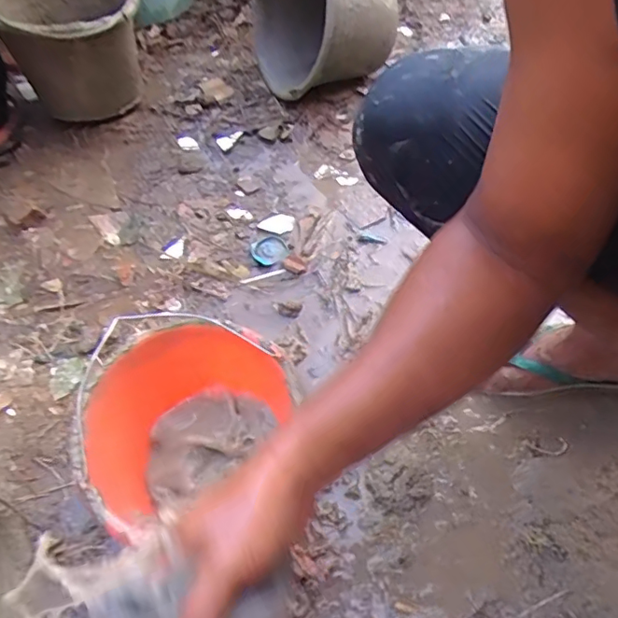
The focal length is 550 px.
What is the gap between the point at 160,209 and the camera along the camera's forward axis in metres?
0.944

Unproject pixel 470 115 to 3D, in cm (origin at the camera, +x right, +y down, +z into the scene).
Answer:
(13.2, -15.8, 44.6)

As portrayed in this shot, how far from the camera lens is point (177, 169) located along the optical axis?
101.3 cm

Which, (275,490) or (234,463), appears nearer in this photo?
(275,490)

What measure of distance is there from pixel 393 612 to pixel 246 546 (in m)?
0.300

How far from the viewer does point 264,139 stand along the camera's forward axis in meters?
1.069

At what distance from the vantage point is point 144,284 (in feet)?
2.800

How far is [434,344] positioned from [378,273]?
0.480 meters

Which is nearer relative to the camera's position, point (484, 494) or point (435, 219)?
point (435, 219)

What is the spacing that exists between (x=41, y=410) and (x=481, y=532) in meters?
0.578

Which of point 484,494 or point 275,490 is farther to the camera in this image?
point 484,494

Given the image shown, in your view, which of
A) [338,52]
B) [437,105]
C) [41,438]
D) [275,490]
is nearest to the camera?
[275,490]

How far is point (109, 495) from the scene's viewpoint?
644 mm

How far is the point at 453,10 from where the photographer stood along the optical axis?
4.511ft

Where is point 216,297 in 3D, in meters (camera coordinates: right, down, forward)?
(-0.142, -0.018, 0.837)

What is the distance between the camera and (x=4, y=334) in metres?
0.814

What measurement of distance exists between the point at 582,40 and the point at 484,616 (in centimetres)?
54.1

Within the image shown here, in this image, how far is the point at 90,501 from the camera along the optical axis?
0.500 m

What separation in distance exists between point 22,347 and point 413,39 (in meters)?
1.084

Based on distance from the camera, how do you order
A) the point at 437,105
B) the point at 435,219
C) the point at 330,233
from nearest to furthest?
the point at 437,105 < the point at 435,219 < the point at 330,233

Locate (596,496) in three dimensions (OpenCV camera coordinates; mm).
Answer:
(330, 215, 630)

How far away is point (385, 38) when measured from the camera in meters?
1.118

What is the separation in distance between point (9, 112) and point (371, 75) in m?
0.735
